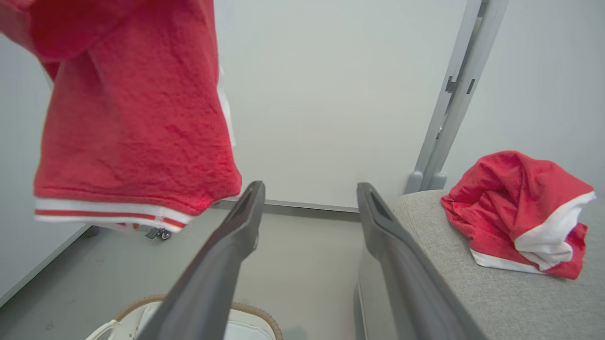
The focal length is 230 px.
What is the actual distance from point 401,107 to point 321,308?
543 millimetres

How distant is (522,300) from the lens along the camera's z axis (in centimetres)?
22.6

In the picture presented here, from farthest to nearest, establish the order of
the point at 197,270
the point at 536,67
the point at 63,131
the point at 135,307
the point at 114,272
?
1. the point at 114,272
2. the point at 536,67
3. the point at 135,307
4. the point at 63,131
5. the point at 197,270

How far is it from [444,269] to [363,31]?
0.501 meters

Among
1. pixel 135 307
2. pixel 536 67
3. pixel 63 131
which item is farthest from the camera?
pixel 536 67

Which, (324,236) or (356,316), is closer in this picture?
(356,316)

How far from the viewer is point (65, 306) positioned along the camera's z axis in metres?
0.525

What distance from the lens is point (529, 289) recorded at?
0.766 feet

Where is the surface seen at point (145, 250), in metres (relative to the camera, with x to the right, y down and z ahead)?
(-0.468, 0.242, 0.680)

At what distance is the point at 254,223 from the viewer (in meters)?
0.091

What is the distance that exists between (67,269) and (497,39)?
4.074 feet

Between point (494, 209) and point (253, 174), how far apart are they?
0.604 meters

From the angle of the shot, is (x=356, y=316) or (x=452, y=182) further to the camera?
(x=452, y=182)

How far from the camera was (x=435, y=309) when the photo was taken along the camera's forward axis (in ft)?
0.175

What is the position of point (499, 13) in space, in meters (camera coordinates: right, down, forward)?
(0.431, -0.342, 0.476)

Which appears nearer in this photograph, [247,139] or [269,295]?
[269,295]

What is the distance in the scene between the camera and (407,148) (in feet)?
2.125

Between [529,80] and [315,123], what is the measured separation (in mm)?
527

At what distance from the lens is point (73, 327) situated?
48.7cm

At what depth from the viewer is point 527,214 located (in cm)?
23.8

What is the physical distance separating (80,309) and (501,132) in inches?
45.37

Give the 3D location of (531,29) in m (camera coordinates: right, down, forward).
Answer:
(0.509, -0.314, 0.479)

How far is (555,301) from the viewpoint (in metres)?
0.217
